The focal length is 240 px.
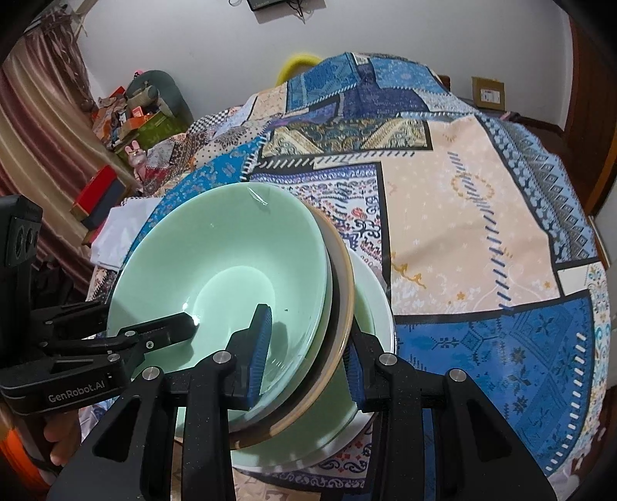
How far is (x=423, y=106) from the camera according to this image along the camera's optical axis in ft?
1.231

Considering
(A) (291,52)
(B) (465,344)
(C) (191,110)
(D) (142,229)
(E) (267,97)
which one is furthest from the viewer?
(C) (191,110)

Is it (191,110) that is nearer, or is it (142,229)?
(142,229)

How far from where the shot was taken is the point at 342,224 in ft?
0.726

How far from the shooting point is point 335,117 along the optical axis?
48.0cm

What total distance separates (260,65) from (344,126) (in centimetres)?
139.0

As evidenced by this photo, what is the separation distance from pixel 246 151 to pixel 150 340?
0.337m

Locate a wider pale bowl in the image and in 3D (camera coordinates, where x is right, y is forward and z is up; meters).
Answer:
[380,301], at (0.050, 0.145, -0.029)

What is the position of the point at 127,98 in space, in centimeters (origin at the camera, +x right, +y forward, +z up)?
(-132.7, 114.1, 120.5)

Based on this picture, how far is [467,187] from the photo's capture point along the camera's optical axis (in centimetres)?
20.5

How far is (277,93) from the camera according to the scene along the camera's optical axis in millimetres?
704

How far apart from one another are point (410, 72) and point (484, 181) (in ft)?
1.784

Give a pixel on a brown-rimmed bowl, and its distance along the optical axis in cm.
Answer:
(345, 278), 10.2 cm

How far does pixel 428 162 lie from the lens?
0.243 meters

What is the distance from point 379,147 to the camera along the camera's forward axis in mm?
278

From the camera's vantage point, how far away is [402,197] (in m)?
0.222

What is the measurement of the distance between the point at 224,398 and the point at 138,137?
1733 mm

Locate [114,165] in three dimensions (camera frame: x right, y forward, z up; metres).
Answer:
(-1.380, 1.256, 0.666)

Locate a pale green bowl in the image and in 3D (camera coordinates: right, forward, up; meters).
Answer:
(216, 266), at (-0.062, 0.167, -0.007)

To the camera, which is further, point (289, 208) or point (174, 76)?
point (174, 76)
